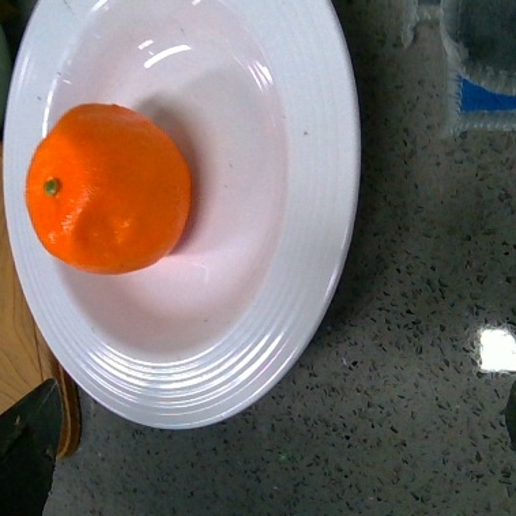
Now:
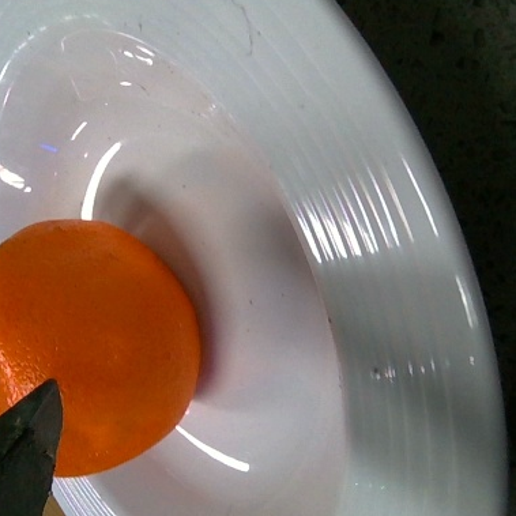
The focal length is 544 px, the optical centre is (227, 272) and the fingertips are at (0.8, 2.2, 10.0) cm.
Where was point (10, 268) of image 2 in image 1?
[83, 115]
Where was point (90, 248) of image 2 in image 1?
[132, 117]
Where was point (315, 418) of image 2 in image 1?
[263, 230]
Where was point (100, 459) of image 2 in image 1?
[118, 250]
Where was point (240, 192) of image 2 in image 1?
[236, 93]
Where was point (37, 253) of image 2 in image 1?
[99, 113]
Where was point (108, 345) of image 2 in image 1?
[139, 167]
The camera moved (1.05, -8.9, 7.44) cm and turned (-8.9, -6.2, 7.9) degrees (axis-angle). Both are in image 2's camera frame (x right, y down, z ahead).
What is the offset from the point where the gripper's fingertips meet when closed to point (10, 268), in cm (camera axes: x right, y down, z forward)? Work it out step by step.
Match in image 1: (83, 115)
Lens distortion: small
Without the rotation = (83, 115) rotated by (8.9, 6.2, -7.9) degrees = (112, 42)
Parallax in y = 42 - 268 = -226 px
Pixels from centre = 42 - 272 = -230 px
Depth = (focal length * move down - pixels from centre * move ahead) / parallax = (544 * (-8.9) - (-230) * 7.44) / (-226) = (-4841.6 - (-1711.2)) / (-226) = -3130.4 / (-226) = 13.9 cm
Right of the camera = (x - centre x) * depth / focal length = (10 - 227) * 13.9 / 544 = -5.5 cm
Down from the camera = (y - centre y) * depth / focal length = (268 - 272) * 13.9 / 544 = -0.1 cm
From the fingertips = (right, down, depth) - fingertips = (-5.5, -0.1, 13.9) - (0.8, 2.2, 10.0) = (-6.3, -2.3, 3.9) cm
Would the fingertips close on that exact spot? no
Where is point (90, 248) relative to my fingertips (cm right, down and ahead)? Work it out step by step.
Match in image 1: (132, 117)
Lens distortion: small
Without the rotation = (132, 117) rotated by (8.9, 6.2, -7.9) degrees = (161, 36)
Parallax in y = 36 - 248 = -212 px
Pixels from centre = 36 - 272 = -236 px
Depth = (focal length * move down - pixels from centre * move ahead) / parallax = (544 * (-8.9) - (-236) * 7.44) / (-212) = (-4841.6 - (-1755.84)) / (-212) = -3085.76 / (-212) = 14.6 cm
Right of the camera = (x - centre x) * depth / focal length = (90 - 227) * 14.6 / 544 = -3.7 cm
Down from the camera = (y - centre y) * depth / focal length = (248 - 272) * 14.6 / 544 = -0.6 cm
From the fingertips = (right, down, depth) - fingertips = (-3.7, -0.6, 14.6) - (0.8, 2.2, 10.0) = (-4.5, -2.8, 4.6) cm
Would the fingertips close on that exact spot? no
